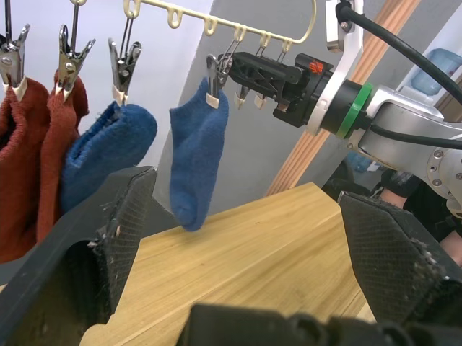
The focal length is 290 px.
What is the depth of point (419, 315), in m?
0.07
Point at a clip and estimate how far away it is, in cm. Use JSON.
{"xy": [71, 60], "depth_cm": 19.6}
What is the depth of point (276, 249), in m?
0.47
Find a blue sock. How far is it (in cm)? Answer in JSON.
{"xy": [198, 124], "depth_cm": 31.0}
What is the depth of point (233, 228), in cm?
48.8
